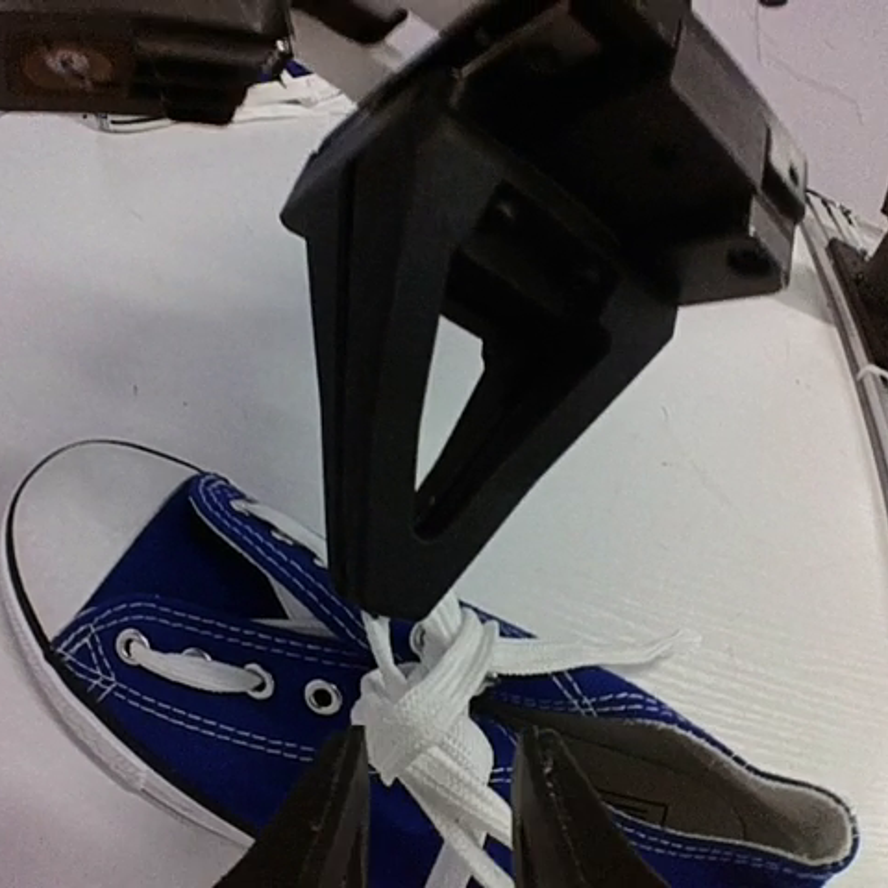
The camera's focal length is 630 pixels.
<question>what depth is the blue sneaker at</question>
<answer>roughly 14.4cm</answer>
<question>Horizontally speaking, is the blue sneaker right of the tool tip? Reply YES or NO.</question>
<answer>NO</answer>
